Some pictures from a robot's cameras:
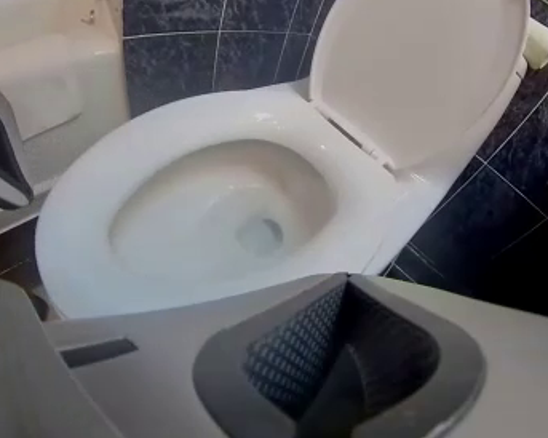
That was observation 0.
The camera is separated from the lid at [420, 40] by 26.6 cm.
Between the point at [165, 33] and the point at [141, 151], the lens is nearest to the point at [141, 151].
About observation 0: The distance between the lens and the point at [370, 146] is 38.6 cm.
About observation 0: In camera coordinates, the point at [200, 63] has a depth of 55.9 cm.
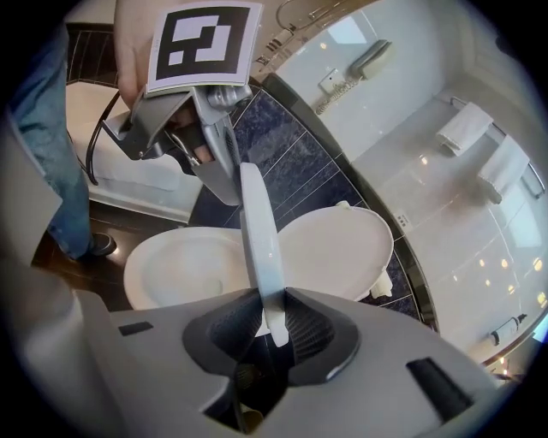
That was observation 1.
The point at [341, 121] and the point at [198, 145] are 59.4 cm apart.
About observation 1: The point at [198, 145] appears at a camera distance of 9.2 cm.
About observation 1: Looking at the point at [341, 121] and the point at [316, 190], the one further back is the point at [316, 190].
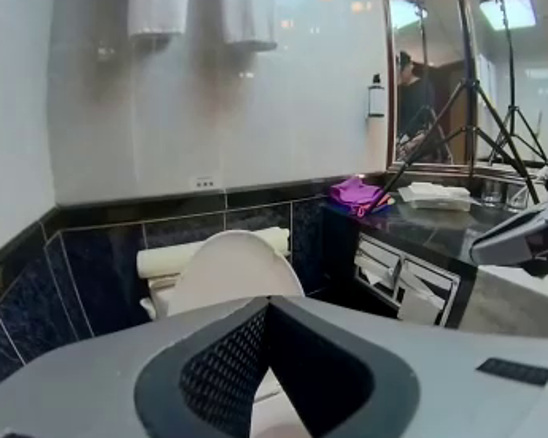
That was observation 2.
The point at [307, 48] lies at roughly 64.8 cm from the camera.
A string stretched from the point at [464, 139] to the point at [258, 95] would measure 85.9 cm.
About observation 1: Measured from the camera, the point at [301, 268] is 45.2 cm away.
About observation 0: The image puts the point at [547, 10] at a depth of 15.4 cm.
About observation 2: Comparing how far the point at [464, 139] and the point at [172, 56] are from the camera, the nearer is the point at [172, 56].
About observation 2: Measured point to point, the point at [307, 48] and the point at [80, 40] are 66.3 cm apart.
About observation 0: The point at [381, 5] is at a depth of 28.1 cm.
